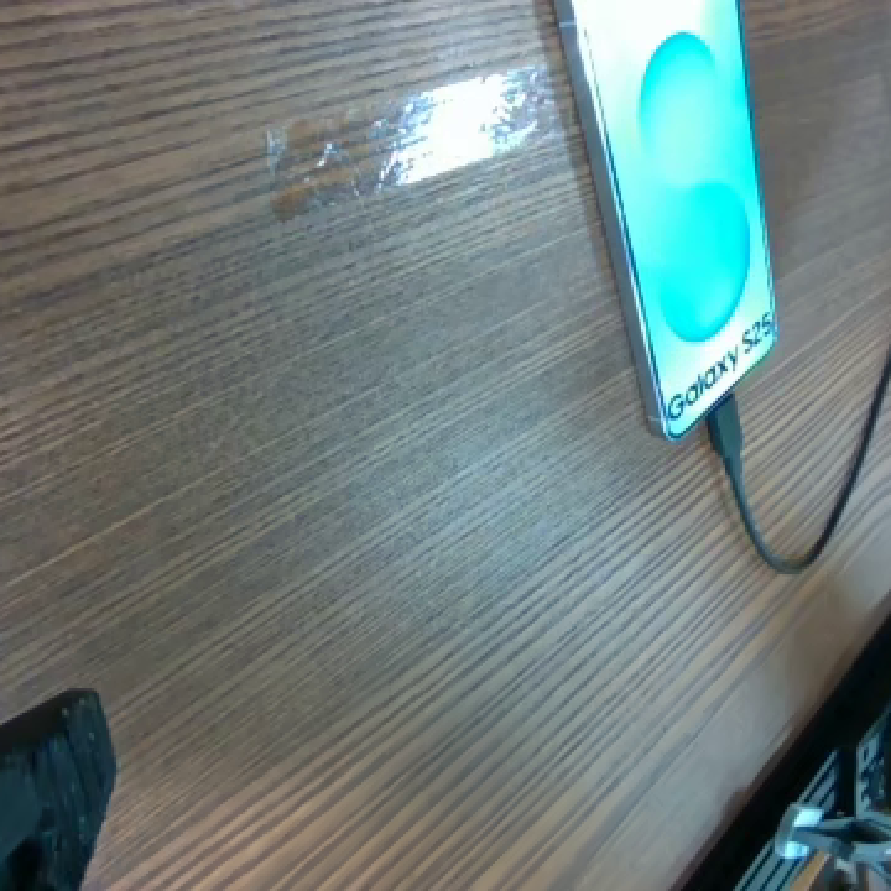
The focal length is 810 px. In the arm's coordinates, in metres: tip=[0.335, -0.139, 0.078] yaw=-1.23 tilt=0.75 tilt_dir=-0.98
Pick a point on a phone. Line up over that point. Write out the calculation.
Phone: at (652, 50)
Spot straight below the gripper: (188, 512)
Gap right in the image ≈ 0.136 m
Gap up in the image ≈ 0.102 m
Image right, in the arm's axes = (cos(yaw), sin(yaw)) = (cos(-1.23), sin(-1.23)) = (0.334, -0.942)
Image up, in the arm's axes = (-sin(yaw), cos(yaw)) = (0.942, 0.334)
Move = gap right × image right + gap up × image up = 0.136 × (0.334, -0.942) + 0.102 × (0.942, 0.334) = (0.142, -0.094) m
Target = tip + move = (0.335, -0.139) + (0.142, -0.094) = (0.477, -0.233) m
Distance to move = √(0.142² + (-0.094)²) = 0.170 m
Lined up before moving (within 0.02 m)? 0.170 ≥ 0.02, so no
